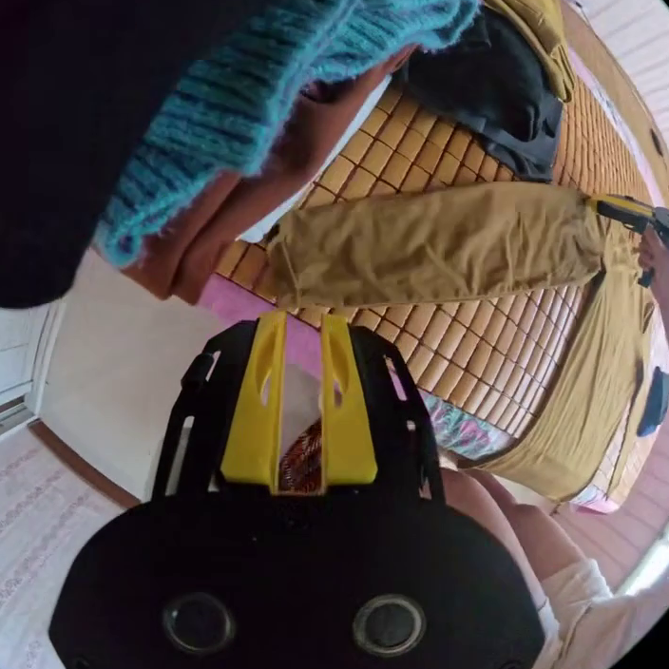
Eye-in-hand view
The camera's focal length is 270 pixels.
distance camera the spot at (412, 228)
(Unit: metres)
0.245
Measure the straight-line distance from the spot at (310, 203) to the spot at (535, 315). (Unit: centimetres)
30.4
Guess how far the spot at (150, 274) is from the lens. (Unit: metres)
0.094
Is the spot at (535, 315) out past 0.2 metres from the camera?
Yep.
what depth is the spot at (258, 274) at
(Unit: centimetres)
22.7
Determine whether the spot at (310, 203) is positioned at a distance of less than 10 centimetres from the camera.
Nope.
